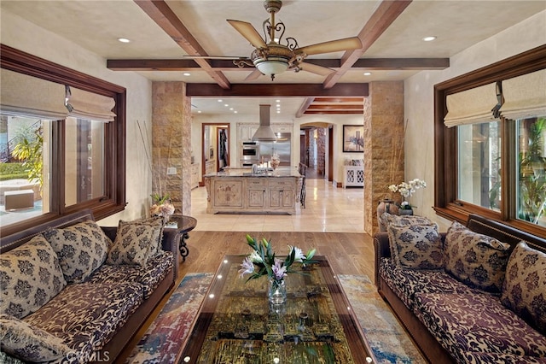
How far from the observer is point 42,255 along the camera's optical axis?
2273 mm

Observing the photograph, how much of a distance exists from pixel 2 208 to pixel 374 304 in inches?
134

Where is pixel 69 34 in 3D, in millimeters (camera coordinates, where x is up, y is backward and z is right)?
(1427, -3156, -1972)

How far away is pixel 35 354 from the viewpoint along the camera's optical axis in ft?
4.73

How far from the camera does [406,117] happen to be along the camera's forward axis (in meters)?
5.20

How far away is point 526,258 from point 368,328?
1.24 metres

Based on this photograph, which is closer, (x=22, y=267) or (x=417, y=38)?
(x=22, y=267)

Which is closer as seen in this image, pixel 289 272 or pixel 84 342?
pixel 84 342

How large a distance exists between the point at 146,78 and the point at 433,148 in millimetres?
4358

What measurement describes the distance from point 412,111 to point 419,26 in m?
2.22

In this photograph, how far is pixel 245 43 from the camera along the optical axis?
3484mm

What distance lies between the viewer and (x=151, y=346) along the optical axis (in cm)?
237

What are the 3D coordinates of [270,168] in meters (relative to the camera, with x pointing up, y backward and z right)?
(0.34, -8.43, -0.08)

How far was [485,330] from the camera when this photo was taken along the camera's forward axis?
72.2 inches

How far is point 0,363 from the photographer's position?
135cm

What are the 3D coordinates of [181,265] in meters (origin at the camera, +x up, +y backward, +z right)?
(-1.04, -4.07, -1.15)

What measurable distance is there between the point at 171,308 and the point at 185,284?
0.50 meters

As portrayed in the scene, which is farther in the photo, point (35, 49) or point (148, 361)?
point (35, 49)

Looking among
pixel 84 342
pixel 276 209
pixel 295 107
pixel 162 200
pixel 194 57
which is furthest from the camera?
pixel 295 107

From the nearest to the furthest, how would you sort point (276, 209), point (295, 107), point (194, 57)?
1. point (194, 57)
2. point (276, 209)
3. point (295, 107)

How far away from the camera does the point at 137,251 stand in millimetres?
2844

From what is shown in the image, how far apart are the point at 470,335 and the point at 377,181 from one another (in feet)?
12.1

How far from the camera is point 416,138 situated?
4891 millimetres
